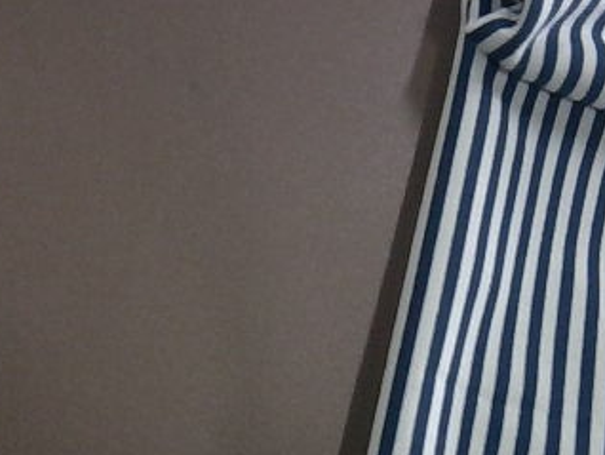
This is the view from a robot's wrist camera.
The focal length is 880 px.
**Give the depth of the surface at [153, 263] relative to the camera.
A) 5.4 centimetres
B) 9.8 centimetres
C) 17.8 centimetres
D) 3.0 centimetres**
C

**Distance between the surface at [73, 387] and the surface at [84, 296] please**
1.8 centimetres

**What's the depth to the surface at [499, 280]?
A) 19.3 centimetres
B) 37.7 centimetres**
A

**What is the depth value of the surface at [84, 296]?
A) 17.3 centimetres
B) 83.0 centimetres
C) 182.0 centimetres
D) 37.9 centimetres**
A

**Please report the distance between the lens and the surface at [389, 290].
A) 9.7 centimetres
B) 37.2 centimetres
C) 19.0 centimetres
D) 72.9 centimetres**
C

**How much depth separates the surface at [73, 387] from the surface at [482, 242]?**
2.6 centimetres

**Report the depth value at the surface at [284, 202].
A) 18.9 centimetres
B) 9.0 centimetres**
A

